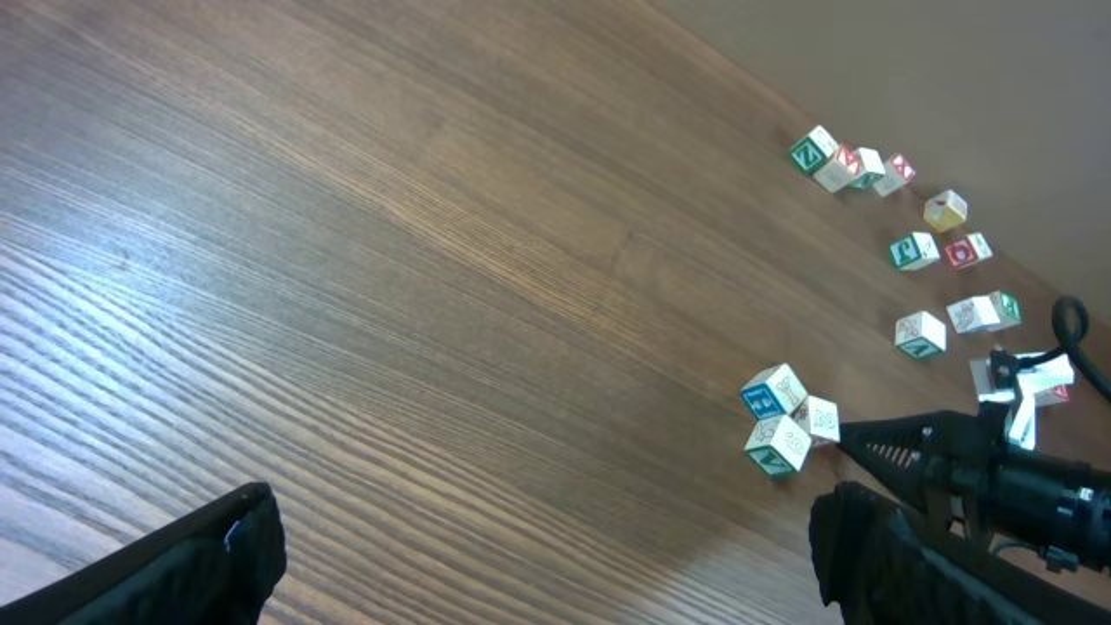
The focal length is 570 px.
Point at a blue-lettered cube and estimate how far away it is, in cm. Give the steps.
Position in the image: (773, 393)
Opposite edges: (750, 408), (797, 378)
Apparent size = √((797 - 750)² + (408 - 378)²) = 56 px
Real size ≈ 4.0 cm
Distance from the camera = focal length × real size / apparent size = 570 × 4.0 / 56 = 40.7 cm
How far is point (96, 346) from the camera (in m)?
0.273
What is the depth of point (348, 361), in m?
0.320
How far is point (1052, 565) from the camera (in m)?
0.319
